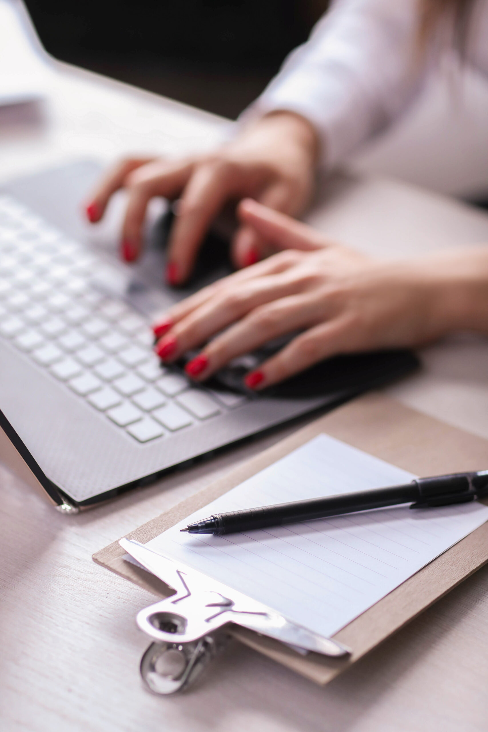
Prompt: Ranking the spot at pixel (391, 340) and the metal clipboard clip located at (205, 622) by distance from the camera, which comes out farther?
Response: the spot at pixel (391, 340)

Prompt: What's the depth of the pen clip located at (444, 500) in this frame (centimetres)? Round it.
Response: 42 cm

Prompt: How far do you reckon the metal clipboard clip located at (205, 622) is from the pen clip located at (444, 500) (centimetres)? Round it.
Response: 12 cm

